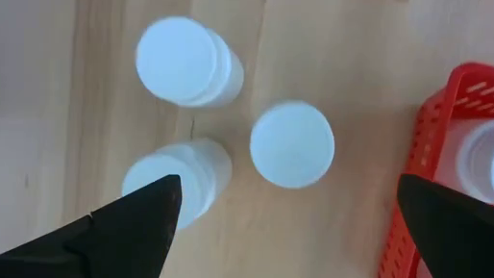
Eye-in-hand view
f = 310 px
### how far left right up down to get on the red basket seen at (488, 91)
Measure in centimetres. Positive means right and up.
(10.0, 2.2)

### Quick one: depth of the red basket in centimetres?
15.5

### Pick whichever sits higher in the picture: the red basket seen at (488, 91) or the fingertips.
the red basket seen at (488, 91)

